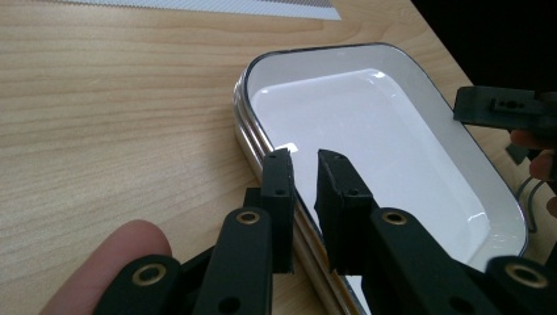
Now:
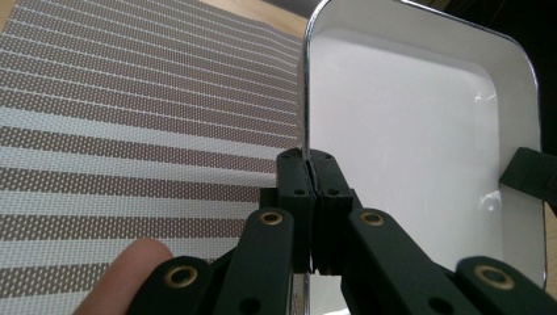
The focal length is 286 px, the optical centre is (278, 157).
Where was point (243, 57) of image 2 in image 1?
out of view
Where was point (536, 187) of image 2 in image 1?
moved
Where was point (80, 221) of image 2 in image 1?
out of view
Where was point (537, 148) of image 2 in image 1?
moved
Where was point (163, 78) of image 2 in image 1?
out of view
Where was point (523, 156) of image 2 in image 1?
moved
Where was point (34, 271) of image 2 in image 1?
out of view
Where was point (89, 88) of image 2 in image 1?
out of view
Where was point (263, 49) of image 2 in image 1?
out of view
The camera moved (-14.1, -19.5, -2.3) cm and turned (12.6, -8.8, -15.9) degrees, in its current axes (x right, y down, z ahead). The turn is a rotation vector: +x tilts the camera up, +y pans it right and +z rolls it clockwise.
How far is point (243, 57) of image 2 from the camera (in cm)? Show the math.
Match in image 1: out of view, so can't triangulate
Depth by eye ≈ 25.3 cm
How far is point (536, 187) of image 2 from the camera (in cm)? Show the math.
Match in image 1: it moved, so can't triangulate
Depth by eye ≈ 14.7 cm
